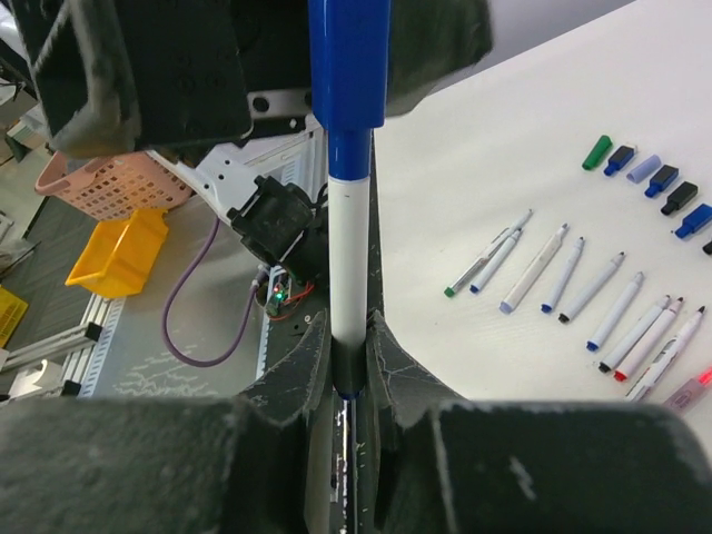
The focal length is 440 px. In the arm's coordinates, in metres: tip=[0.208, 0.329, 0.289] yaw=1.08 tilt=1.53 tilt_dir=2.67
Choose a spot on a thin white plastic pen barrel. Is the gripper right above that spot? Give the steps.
Thin white plastic pen barrel: at (631, 289)
Going straight down, the gripper lands at: (510, 470)
Gap right in the picture ≈ 0.131 m
Gap up in the picture ≈ 0.130 m
Picture right, in the arm's axes = (cos(yaw), sin(yaw)) = (cos(1.08), sin(1.08)) = (0.471, 0.882)
Picture up, in the arm's axes = (-sin(yaw), cos(yaw)) = (-0.882, 0.471)
Move = gap right * picture right + gap up * picture up = 0.131 * (0.471, 0.882) + 0.130 * (-0.882, 0.471) = (-0.053, 0.177) m
New position = tip + move = (0.208, 0.329) + (-0.053, 0.177) = (0.155, 0.506) m
Length of the move = sqrt((-0.053)^2 + 0.177^2) = 0.185 m
Lined up (within 0.02 m)? 0.185 >= 0.02, so no
